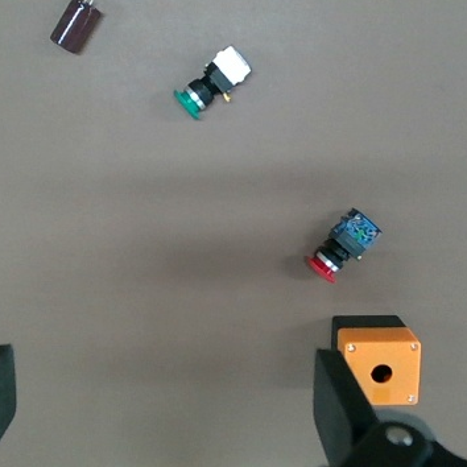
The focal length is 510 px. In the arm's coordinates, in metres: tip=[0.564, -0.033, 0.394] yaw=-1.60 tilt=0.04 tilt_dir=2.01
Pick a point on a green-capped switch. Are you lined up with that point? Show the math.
Green-capped switch: at (213, 83)
Spot straight below the gripper: (203, 178)
Offset right in the picture ≈ 0.012 m
Offset up in the picture ≈ 0.101 m
Picture right, in the arm's axes = (cos(yaw), sin(yaw)) = (cos(-1.60), sin(-1.60)) = (-0.029, -1.000)
Picture up, in the arm's axes = (-sin(yaw), cos(yaw)) = (1.000, -0.029)
Move = offset right · picture right + offset up · picture up = 0.012 · (-0.029, -1.000) + 0.101 · (1.000, -0.029) = (0.101, -0.015) m
Target = tip + move = (0.564, -0.033) + (0.101, -0.015) = (0.665, -0.048) m
Length of the move = √(0.101² + (-0.015)²) = 0.102 m
Lined up (within 0.02 m)? 0.102 ≥ 0.02, so no
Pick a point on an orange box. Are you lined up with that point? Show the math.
Orange box: at (377, 359)
Spot straight below the gripper: (203, 178)
Offset right in the picture ≈ 0.178 m
Offset up in the picture ≈ -0.182 m
Picture right, in the arm's axes = (cos(yaw), sin(yaw)) = (cos(-1.60), sin(-1.60)) = (-0.029, -1.000)
Picture up, in the arm's axes = (-sin(yaw), cos(yaw)) = (1.000, -0.029)
Move = offset right · picture right + offset up · picture up = 0.178 · (-0.029, -1.000) + (-0.182) · (1.000, -0.029) = (-0.187, -0.173) m
Target = tip + move = (0.564, -0.033) + (-0.187, -0.173) = (0.377, -0.206) m
Length of the move = √((-0.187)² + (-0.173)²) = 0.255 m
Lined up (within 0.02 m)? 0.255 ≥ 0.02, so no
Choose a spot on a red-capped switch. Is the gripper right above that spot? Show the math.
Red-capped switch: at (343, 246)
Spot straight below the gripper: (203, 178)
Offset right in the picture ≈ 0.148 m
Offset up in the picture ≈ -0.069 m
Picture right, in the arm's axes = (cos(yaw), sin(yaw)) = (cos(-1.60), sin(-1.60)) = (-0.029, -1.000)
Picture up, in the arm's axes = (-sin(yaw), cos(yaw)) = (1.000, -0.029)
Move = offset right · picture right + offset up · picture up = 0.148 · (-0.029, -1.000) + (-0.069) · (1.000, -0.029) = (-0.073, -0.146) m
Target = tip + move = (0.564, -0.033) + (-0.073, -0.146) = (0.491, -0.179) m
Length of the move = √((-0.073)² + (-0.146)²) = 0.163 m
Lined up (within 0.02 m)? 0.163 ≥ 0.02, so no
